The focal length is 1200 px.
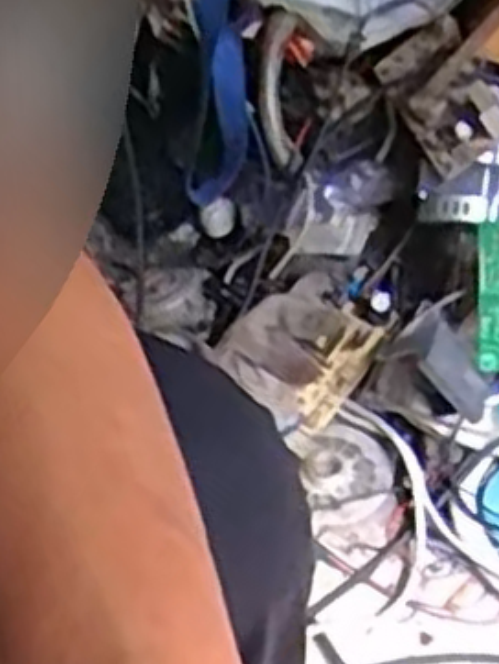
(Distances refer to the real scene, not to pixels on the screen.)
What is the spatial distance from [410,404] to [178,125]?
0.320 metres

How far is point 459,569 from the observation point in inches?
37.71

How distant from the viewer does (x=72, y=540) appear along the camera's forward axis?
9.62 inches

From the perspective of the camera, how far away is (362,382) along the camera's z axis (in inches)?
41.91

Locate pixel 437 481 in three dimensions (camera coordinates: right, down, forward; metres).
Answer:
(0.158, 0.126, 0.994)

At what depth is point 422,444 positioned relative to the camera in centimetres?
101.5

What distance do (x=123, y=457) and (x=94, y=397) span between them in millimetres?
22

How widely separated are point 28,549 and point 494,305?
0.774 meters

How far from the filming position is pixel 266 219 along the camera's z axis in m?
1.087

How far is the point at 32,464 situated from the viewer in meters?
0.263

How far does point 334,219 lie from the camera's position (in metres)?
1.116

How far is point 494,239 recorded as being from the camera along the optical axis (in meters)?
0.984

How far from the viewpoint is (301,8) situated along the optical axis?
3.299ft

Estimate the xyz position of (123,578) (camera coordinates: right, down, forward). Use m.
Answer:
(-0.025, 0.049, 0.233)

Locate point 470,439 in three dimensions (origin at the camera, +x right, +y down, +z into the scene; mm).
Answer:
(185, 90, 991)
